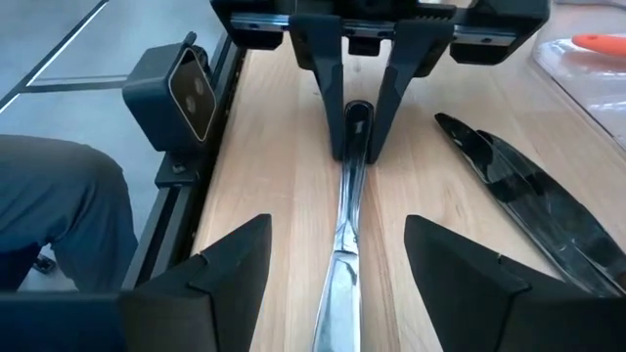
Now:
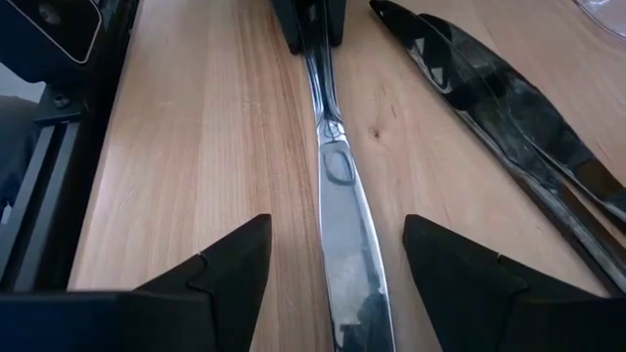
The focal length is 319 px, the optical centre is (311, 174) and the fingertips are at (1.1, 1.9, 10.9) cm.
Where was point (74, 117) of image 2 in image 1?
[187, 183]
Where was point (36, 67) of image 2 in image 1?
[168, 139]
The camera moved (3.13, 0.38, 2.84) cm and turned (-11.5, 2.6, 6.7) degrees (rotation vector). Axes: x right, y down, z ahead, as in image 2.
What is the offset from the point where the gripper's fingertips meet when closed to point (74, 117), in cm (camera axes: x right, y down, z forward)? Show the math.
Same point in image 1: (187, 183)
Lens distortion: small
Corrected for the turn = (187, 183) rotated by (11.5, -2.6, -6.7) degrees = (167, 134)
Disparity in x = 167 - 74 = 93 px
Pixels from centre = 167 - 311 = -144 px
Depth = (focal length · move right - pixels from centre · move ahead) / disparity = (319 · 3.13 - (-144) · 2.84) / 93 = (998.47 - (-408.96)) / 93 = 1407.43 / 93 = 15.1 cm
Right of the camera = (x - centre x) · depth / focal length = (74 - 311) · 15.1 / 319 = -11.2 cm
Down from the camera = (y - centre y) · depth / focal length = (117 - 174) · 15.1 / 319 = -2.7 cm
From the fingertips = (right, down, depth) - fingertips = (-11.2, -2.7, 15.1) - (1.1, 1.9, 10.9) = (-12.3, -4.6, 4.2) cm
Is that point where the fingertips would close? no
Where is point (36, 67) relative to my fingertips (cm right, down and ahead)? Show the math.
Same point in image 1: (168, 139)
Lens distortion: small
Corrected for the turn = (168, 139) rotated by (11.5, -2.6, -6.7) degrees = (137, 90)
Disparity in x = 137 - 36 = 101 px
Pixels from centre = 137 - 311 = -174 px
Depth = (focal length · move right - pixels from centre · move ahead) / disparity = (319 · 3.13 - (-174) · 2.84) / 101 = (998.47 - (-494.16)) / 101 = 1492.63 / 101 = 14.8 cm
Right of the camera = (x - centre x) · depth / focal length = (36 - 311) · 14.8 / 319 = -12.8 cm
Down from the camera = (y - centre y) · depth / focal length = (67 - 174) · 14.8 / 319 = -5.0 cm
From the fingertips = (right, down, depth) - fingertips = (-12.8, -5.0, 14.8) - (1.1, 1.9, 10.9) = (-13.9, -6.9, 3.9) cm
Is that point where the fingertips would close? no
